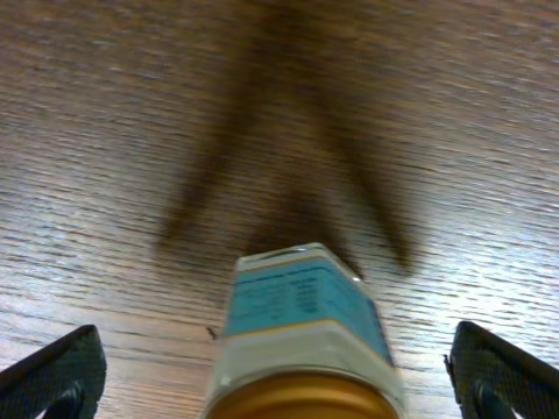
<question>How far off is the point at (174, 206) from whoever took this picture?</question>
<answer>Approx. 9.8 cm.</answer>
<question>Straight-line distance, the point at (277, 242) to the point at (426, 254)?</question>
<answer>Approx. 4.1 cm.</answer>
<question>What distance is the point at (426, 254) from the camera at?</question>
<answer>Approx. 10.3 cm.</answer>
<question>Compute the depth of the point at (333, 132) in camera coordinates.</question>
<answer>Approx. 8.8 cm.</answer>
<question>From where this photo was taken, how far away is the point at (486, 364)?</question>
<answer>Approx. 8.2 cm.</answer>
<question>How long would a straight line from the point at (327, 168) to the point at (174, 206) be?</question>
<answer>Approx. 4.1 cm.</answer>
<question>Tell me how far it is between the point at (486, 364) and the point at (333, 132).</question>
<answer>Approx. 6.2 cm.</answer>
